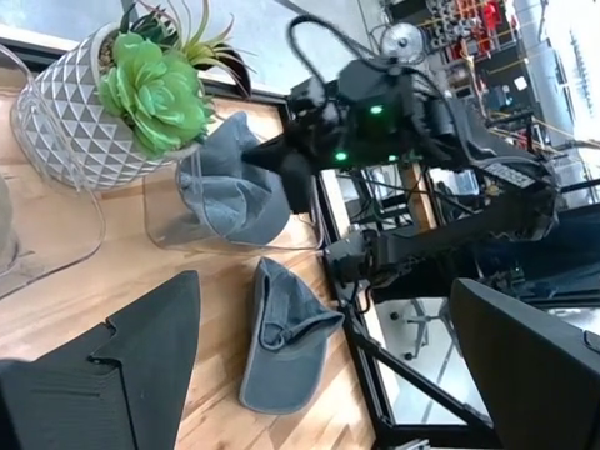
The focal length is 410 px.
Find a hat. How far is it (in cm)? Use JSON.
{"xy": [296, 324], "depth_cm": 67.3}
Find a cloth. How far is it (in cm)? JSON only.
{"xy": [231, 194], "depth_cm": 50.6}
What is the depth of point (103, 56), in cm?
33.0
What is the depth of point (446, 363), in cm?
367.0
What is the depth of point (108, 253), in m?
0.444
